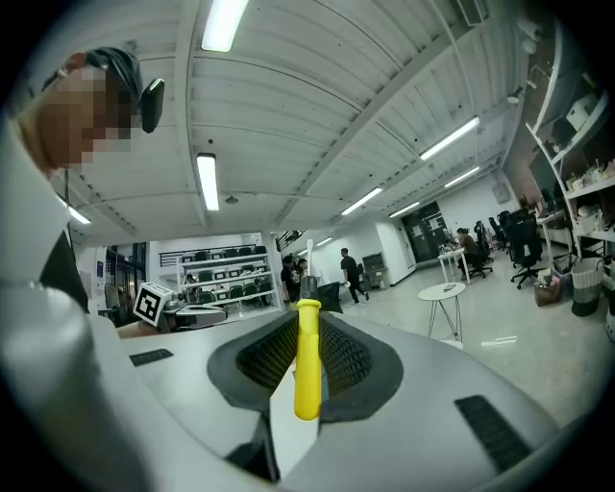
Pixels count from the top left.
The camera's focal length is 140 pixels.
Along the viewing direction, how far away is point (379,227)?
5.14 m
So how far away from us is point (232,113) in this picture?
1.18 m
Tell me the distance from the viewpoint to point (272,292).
3.37 m
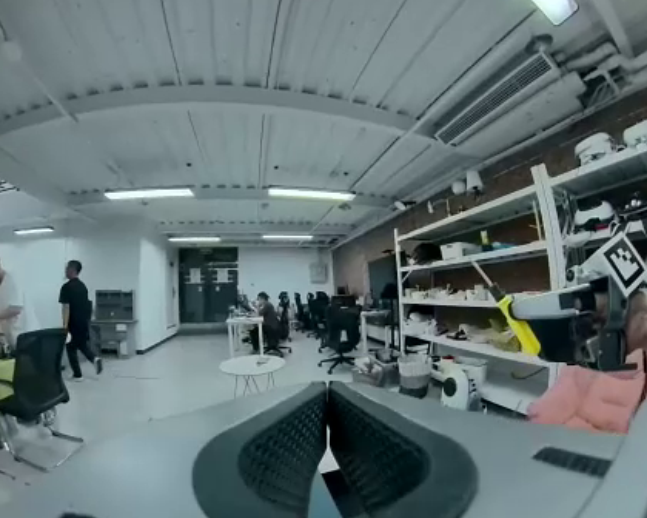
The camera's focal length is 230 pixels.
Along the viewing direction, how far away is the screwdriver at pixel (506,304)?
0.25 m
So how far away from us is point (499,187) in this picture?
2.26 m
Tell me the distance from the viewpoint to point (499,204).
1.72 m
